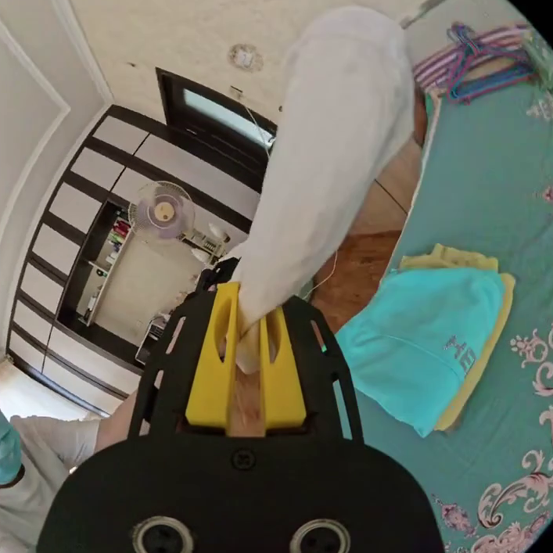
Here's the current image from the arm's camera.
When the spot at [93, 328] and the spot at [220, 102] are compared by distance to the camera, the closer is the spot at [220, 102].
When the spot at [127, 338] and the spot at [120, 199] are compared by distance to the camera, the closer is the spot at [120, 199].
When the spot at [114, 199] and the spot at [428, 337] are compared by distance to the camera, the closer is the spot at [428, 337].
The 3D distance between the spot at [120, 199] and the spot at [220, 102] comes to 1.5 m.
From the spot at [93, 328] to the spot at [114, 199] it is 1.7 m.
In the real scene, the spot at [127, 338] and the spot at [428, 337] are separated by 3.1 m, point to point.
